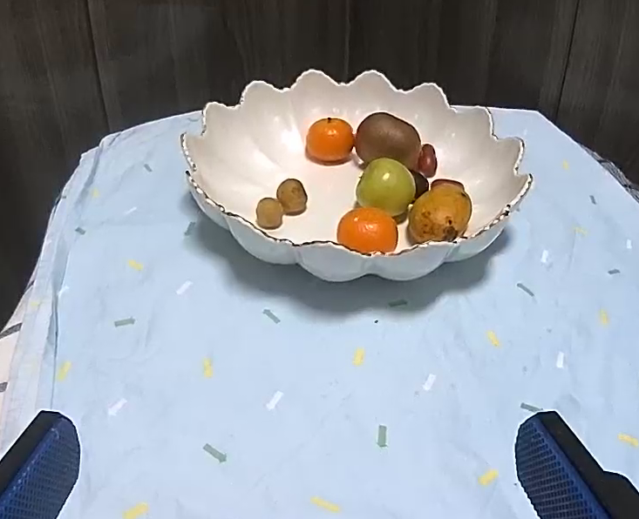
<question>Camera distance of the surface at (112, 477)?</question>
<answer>26.0 centimeters.</answer>
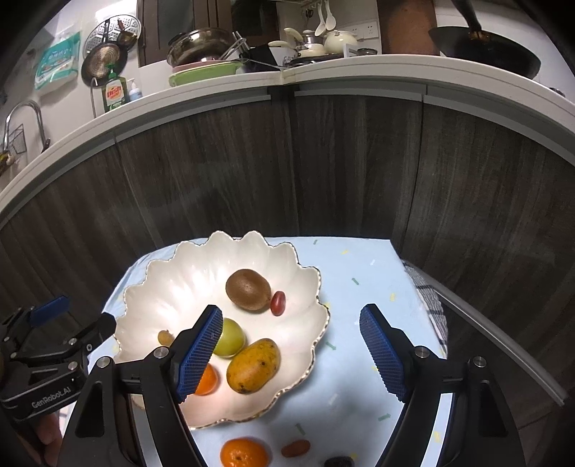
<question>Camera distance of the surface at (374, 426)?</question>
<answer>16.3 centimeters.</answer>
